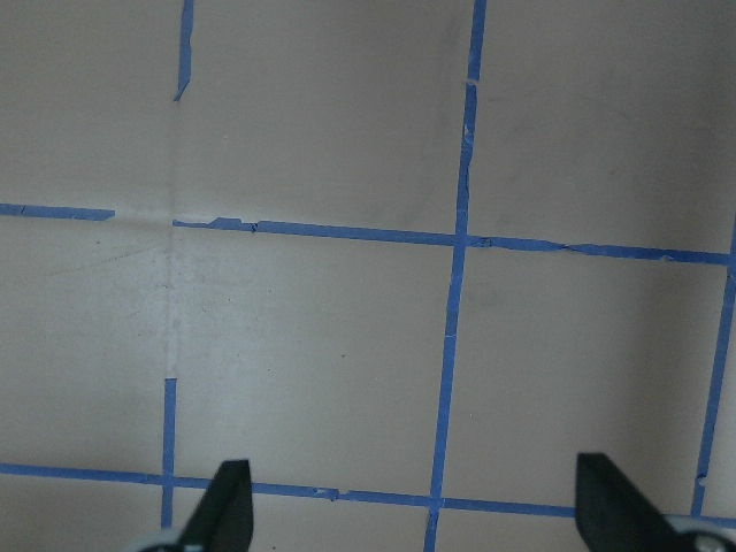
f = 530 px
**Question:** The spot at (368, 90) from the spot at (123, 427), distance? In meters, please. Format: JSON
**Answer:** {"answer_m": 0.372}

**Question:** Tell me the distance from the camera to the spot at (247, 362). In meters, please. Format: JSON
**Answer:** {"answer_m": 0.480}

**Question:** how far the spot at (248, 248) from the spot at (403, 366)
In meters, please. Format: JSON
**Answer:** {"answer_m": 0.171}

